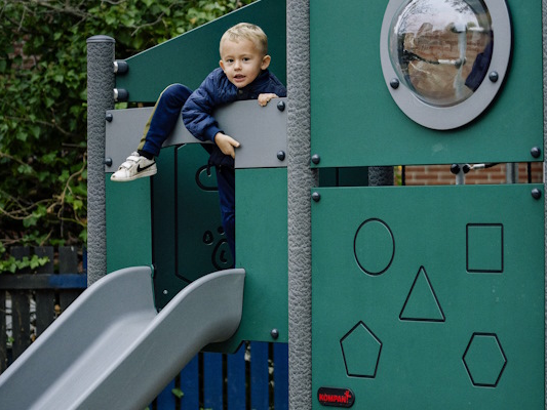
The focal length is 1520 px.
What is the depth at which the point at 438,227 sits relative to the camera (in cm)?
431

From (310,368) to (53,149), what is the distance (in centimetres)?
529

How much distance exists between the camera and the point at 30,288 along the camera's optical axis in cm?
850

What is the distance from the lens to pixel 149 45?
9.18 metres

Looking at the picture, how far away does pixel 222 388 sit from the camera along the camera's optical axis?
8.02 meters

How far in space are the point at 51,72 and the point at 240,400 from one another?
246 cm

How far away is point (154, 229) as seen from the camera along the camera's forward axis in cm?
604

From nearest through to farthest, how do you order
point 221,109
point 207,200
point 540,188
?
point 540,188
point 221,109
point 207,200

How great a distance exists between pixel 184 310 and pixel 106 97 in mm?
1368

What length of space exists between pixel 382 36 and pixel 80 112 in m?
5.07

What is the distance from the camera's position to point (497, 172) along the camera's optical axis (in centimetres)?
1250

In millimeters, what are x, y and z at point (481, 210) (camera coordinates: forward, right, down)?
(4221, 578, 16)

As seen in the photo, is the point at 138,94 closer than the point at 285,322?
No

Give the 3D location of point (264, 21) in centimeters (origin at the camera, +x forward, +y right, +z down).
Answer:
(655, -4, -79)

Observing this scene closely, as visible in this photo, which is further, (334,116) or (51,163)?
(51,163)

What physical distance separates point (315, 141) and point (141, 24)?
4702 millimetres

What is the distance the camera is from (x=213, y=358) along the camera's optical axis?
800 cm

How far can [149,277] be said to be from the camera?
18.0 feet

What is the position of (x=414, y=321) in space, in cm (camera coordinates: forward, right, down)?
(438, 40, 34)

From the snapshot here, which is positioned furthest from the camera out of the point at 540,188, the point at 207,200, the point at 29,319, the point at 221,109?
the point at 29,319

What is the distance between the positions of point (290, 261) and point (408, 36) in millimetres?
781

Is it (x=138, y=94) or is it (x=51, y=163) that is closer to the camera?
(x=138, y=94)

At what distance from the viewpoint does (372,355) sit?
4486mm
